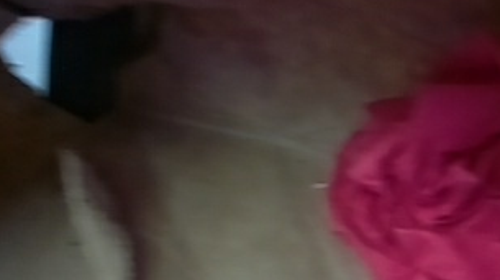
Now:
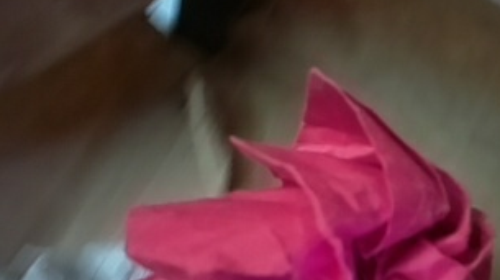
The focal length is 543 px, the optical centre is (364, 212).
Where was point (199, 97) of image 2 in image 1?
[80, 172]
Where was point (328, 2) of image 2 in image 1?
[232, 33]
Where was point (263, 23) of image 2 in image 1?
[153, 69]
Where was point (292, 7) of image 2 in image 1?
[188, 44]
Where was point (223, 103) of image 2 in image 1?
[117, 176]
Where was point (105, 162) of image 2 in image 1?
out of view
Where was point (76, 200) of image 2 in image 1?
out of view
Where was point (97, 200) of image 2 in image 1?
out of view
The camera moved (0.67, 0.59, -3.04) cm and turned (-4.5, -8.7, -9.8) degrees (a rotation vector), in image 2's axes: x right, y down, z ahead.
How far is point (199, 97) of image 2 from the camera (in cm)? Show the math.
Match in image 1: (80, 172)
Lens distortion: too large to triangulate
Estimated depth ≈ 13.3 cm
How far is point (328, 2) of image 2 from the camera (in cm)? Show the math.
Match in image 1: (232, 33)
Lens distortion: small
Corrected for the turn = (232, 33) rotated by (4.5, 8.7, 9.8) degrees = (350, -24)
Disparity in y = -24 − 2 = -26 px
Pixels from centre = -24 − 212 = -236 px
Depth = (focal length × move down − pixels from centre × move ahead) / disparity = (543 × 0.59 − (-236) × (-3.04)) / (-26) = (320.37 − 717.44) / (-26) = -397.07 / (-26) = 15.3 cm
